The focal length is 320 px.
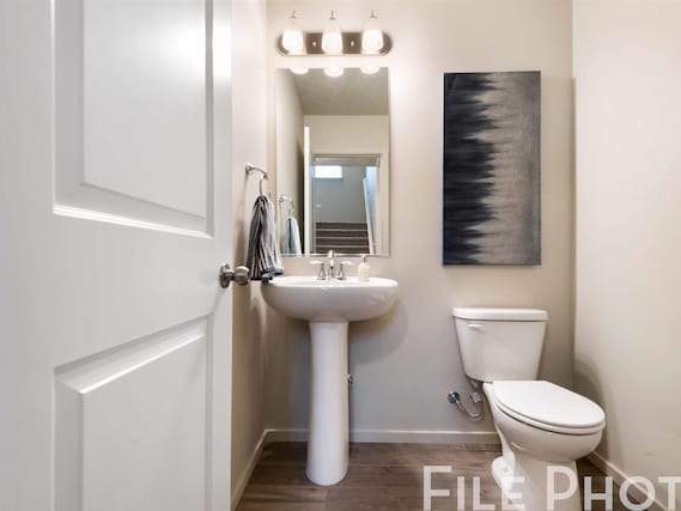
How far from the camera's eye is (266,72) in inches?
64.9

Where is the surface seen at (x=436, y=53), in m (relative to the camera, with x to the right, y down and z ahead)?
(0.48, -1.02, 1.63)

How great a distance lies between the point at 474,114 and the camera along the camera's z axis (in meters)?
1.61

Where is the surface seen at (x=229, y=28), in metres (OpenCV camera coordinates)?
(-0.28, -0.56, 0.80)

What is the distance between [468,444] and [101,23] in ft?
6.42

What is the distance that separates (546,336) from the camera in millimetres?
1624

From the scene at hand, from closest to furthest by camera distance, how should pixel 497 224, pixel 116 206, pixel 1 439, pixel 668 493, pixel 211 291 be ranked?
pixel 1 439, pixel 116 206, pixel 211 291, pixel 668 493, pixel 497 224

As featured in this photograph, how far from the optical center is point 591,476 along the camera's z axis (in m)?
1.37

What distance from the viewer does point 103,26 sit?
0.41 m

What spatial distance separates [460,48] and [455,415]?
1.86 meters

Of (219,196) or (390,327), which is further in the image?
(390,327)

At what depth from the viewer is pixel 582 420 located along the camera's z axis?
40.2 inches

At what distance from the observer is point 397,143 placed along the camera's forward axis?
5.42 feet

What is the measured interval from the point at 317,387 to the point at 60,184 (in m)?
1.18

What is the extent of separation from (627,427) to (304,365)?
1383 millimetres

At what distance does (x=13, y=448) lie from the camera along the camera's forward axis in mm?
308

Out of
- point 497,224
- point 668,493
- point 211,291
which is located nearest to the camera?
point 211,291

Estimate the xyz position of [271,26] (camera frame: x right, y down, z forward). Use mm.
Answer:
(-356, -1170, 1646)

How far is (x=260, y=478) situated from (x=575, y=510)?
1.18 m

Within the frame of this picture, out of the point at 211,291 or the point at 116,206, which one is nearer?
the point at 116,206

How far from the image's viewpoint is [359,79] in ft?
5.39

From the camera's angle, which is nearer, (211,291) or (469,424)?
(211,291)

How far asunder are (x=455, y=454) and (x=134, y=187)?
172 centimetres
